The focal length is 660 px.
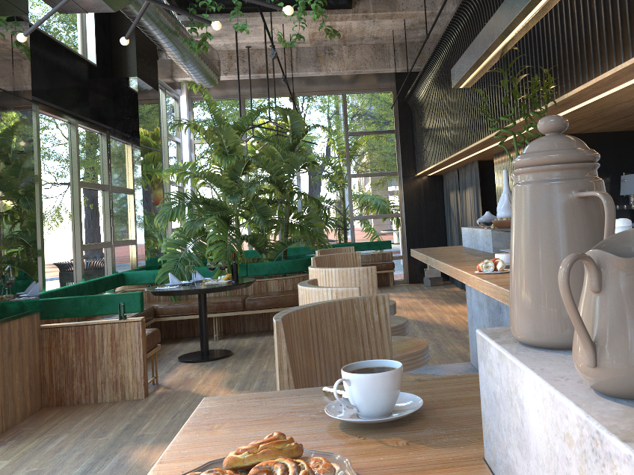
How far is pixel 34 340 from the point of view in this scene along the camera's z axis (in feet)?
18.2

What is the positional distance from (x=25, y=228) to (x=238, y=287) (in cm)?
206

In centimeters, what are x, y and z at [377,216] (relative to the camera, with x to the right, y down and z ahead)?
(117, -41, 1269)

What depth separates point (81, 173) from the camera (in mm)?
7841

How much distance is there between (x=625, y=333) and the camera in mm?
441

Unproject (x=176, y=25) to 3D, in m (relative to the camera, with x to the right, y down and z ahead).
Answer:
(-1.62, -2.44, 7.69)

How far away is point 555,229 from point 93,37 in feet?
26.8

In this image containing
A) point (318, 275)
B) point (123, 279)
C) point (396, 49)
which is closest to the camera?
point (318, 275)

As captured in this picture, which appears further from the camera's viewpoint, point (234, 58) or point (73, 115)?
point (234, 58)

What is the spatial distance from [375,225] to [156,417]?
8171 millimetres

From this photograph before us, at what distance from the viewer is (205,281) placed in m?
7.27

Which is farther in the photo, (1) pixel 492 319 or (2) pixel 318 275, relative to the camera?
(1) pixel 492 319

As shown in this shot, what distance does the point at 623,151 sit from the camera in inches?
249

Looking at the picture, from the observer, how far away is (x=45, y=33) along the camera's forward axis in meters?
6.58

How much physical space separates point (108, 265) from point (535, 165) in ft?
27.6

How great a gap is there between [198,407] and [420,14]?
823cm

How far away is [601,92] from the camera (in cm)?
396

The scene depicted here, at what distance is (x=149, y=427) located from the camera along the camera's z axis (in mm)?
4807

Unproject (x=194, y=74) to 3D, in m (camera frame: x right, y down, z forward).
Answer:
(-1.73, -2.33, 9.56)

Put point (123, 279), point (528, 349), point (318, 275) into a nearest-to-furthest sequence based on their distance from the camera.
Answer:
point (528, 349) → point (318, 275) → point (123, 279)

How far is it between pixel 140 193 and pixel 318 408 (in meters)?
7.89

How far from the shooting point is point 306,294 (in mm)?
2267

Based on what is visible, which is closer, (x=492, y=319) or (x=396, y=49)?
(x=492, y=319)
